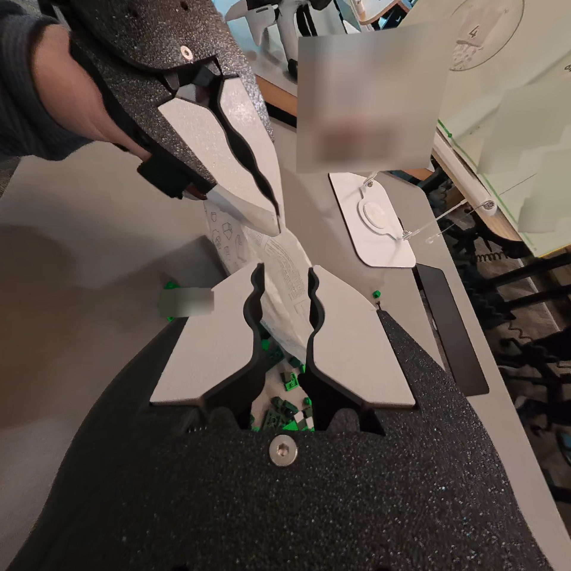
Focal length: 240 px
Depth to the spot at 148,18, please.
Roughly 10.7 cm.
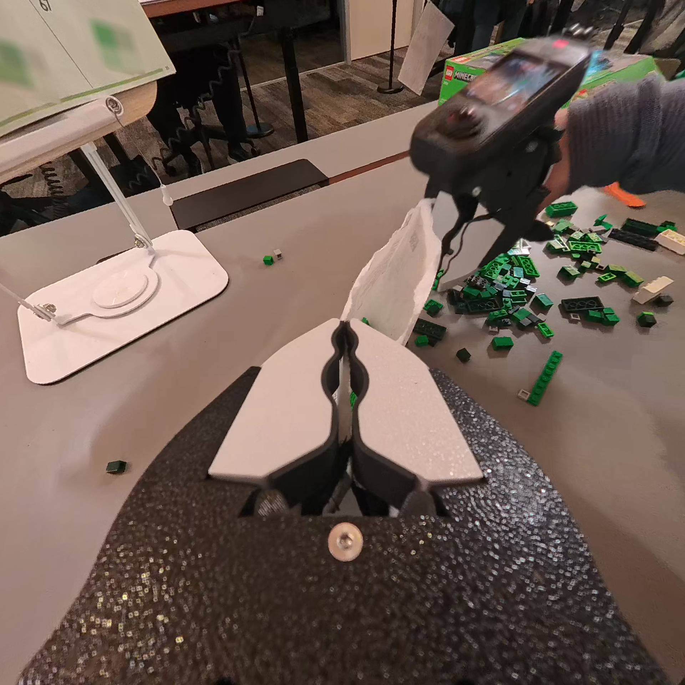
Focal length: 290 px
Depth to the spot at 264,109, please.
Roughly 268.8 cm.
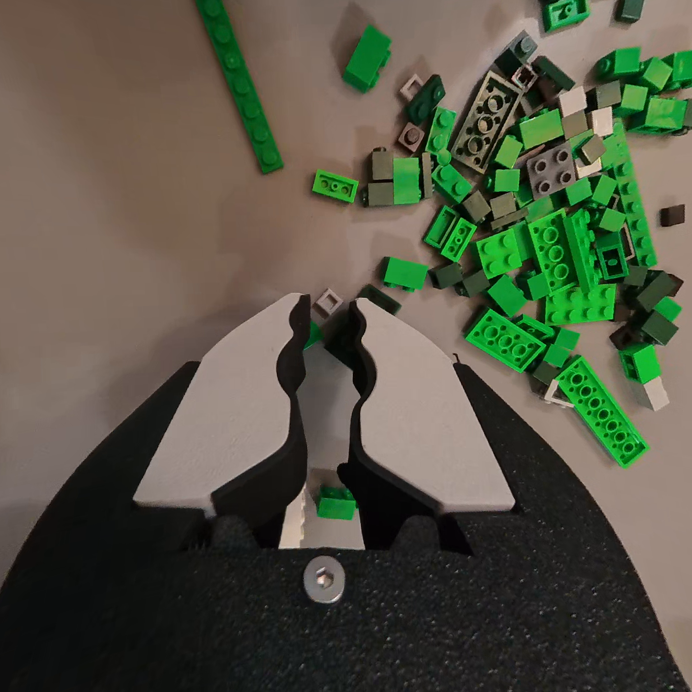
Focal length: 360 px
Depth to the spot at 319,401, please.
Roughly 15.8 cm.
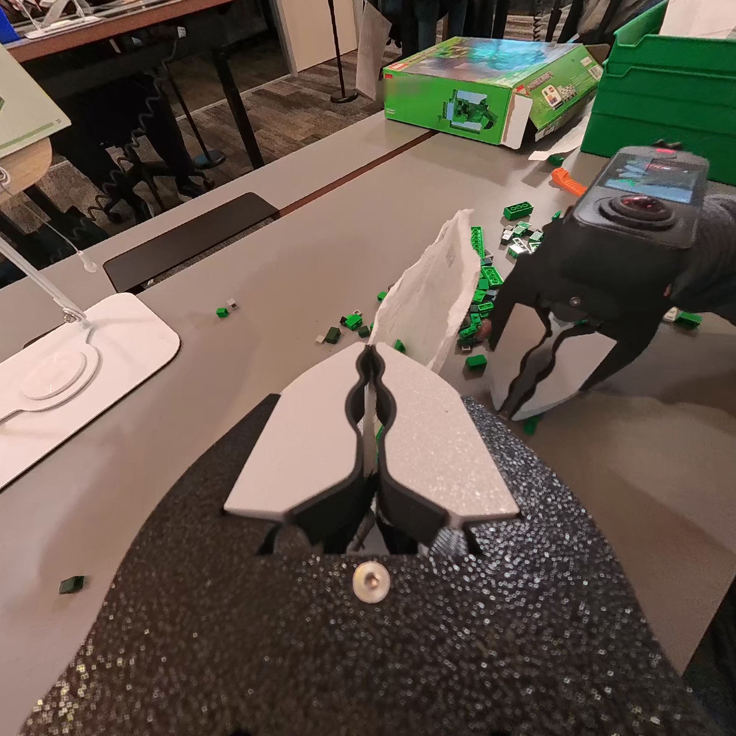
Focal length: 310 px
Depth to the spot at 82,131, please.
Roughly 130.1 cm.
